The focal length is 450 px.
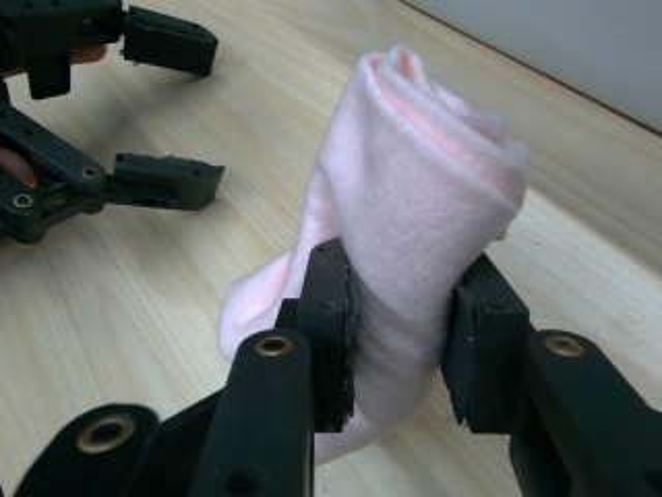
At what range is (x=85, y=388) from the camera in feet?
0.59

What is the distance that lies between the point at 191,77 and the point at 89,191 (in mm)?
106

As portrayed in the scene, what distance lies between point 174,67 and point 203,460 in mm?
220

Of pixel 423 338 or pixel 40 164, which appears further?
pixel 40 164

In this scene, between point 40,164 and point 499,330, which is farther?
point 40,164

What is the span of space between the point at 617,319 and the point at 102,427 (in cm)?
13.6

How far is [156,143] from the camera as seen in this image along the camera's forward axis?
0.23 metres

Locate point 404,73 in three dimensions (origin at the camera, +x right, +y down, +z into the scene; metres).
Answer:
(0.014, -0.033, 0.083)

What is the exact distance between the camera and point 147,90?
0.25m

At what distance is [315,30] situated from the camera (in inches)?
8.83

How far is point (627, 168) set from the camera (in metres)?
0.15

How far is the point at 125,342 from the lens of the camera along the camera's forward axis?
18.3 centimetres

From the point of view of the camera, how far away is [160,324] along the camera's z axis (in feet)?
0.59

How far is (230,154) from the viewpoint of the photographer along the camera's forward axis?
20.8 cm

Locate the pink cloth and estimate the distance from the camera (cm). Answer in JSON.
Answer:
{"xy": [414, 195], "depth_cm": 7.7}

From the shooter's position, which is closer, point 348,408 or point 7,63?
point 348,408

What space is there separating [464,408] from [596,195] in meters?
0.11

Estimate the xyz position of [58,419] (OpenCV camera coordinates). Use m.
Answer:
(-0.104, 0.066, 0.178)
